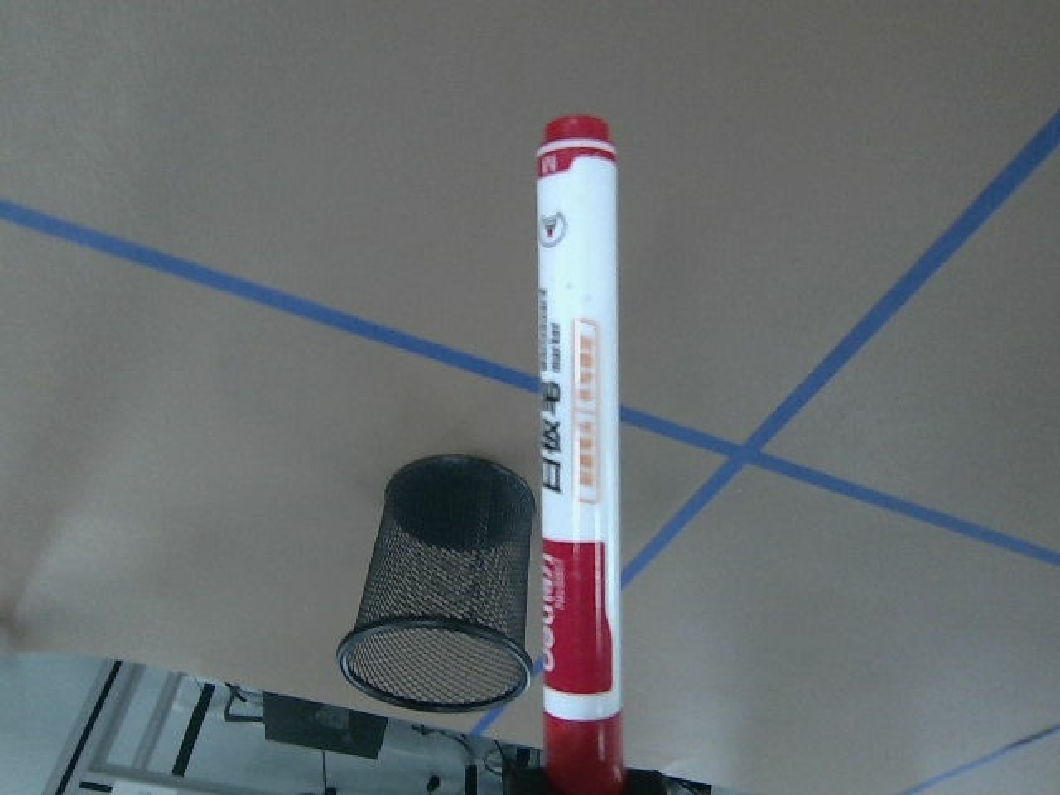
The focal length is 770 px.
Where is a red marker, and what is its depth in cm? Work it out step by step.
Location: (575, 156)
Opposite edges: (542, 456), (618, 455)
Apparent span = √((618 − 542)² + (456 − 455)²) = 76 px
Real span ≈ 1.3 cm
Depth = focal length × real span ÷ apparent span = 770 × 1.3 ÷ 76 = 13.2 cm
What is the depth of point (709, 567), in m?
0.490
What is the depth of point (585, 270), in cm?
12.7
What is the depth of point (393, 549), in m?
0.374
